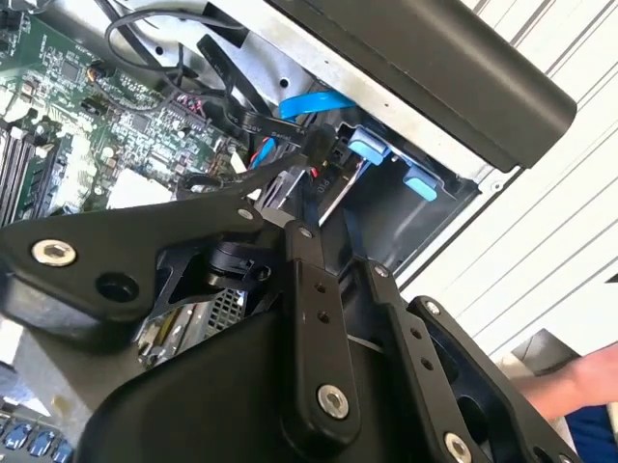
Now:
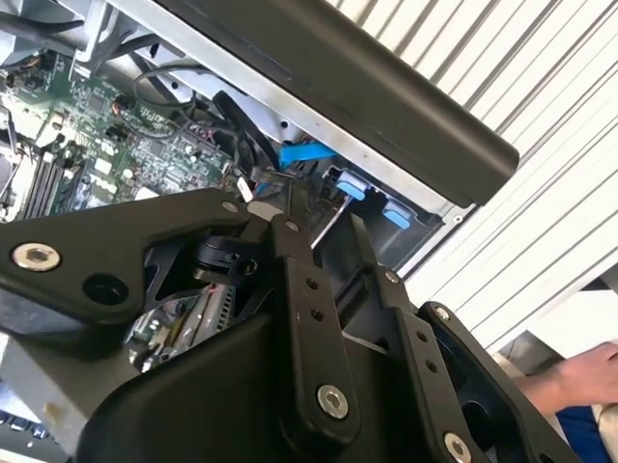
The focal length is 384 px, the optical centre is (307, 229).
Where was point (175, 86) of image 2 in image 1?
[159, 51]
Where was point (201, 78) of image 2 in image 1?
[184, 26]
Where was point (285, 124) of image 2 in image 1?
[285, 83]
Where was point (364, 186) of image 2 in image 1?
[382, 149]
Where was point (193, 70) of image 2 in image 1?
[175, 16]
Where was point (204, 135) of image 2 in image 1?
[193, 107]
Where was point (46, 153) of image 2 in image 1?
[14, 129]
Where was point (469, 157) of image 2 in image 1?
[516, 107]
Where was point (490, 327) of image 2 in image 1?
[507, 322]
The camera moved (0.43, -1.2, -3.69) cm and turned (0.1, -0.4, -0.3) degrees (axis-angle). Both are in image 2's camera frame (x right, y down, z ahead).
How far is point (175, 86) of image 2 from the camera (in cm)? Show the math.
In image 1: (159, 51)
Lens distortion: small
Without the rotation = (159, 51) rotated by (-0.1, 0.4, 0.3) degrees = (163, 52)
Disparity in y = 52 - 86 = -34 px
Pixels from centre = 52 - 229 = -177 px
Depth = (focal length × move down - pixels from centre × move ahead) / disparity = (384 × (-1.2) - (-177) × (-3.69)) / (-34) = (-460.8 - 653.13) / (-34) = -1113.93 / (-34) = 32.8 cm
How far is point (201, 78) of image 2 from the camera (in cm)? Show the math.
In image 1: (184, 26)
Lens distortion: small
Without the rotation = (184, 26) rotated by (-0.1, 0.4, 0.3) degrees = (188, 27)
Disparity in y = 27 - 78 = -51 px
Pixels from centre = 27 - 229 = -202 px
Depth = (focal length × move down - pixels from centre × move ahead) / disparity = (384 × (-1.2) - (-202) × (-3.69)) / (-51) = (-460.8 - 745.38) / (-51) = -1206.18 / (-51) = 23.7 cm
